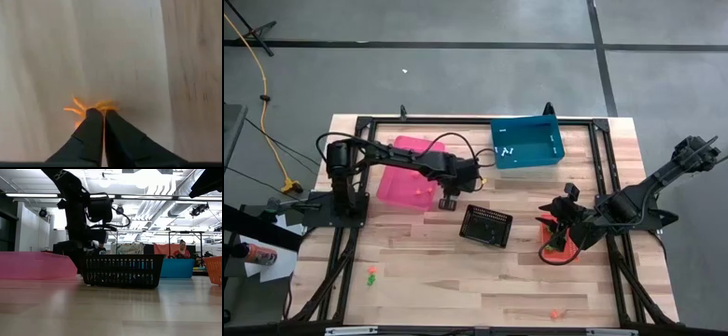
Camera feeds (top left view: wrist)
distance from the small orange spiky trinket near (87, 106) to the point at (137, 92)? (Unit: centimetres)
approx. 2.8 centimetres

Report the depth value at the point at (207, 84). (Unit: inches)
approx. 4.4 inches

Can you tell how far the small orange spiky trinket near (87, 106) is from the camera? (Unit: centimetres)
approx. 11.5 centimetres

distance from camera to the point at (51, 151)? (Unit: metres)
approx. 0.121 metres

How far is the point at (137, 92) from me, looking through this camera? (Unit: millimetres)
approx. 113 millimetres

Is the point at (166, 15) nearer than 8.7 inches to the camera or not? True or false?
true

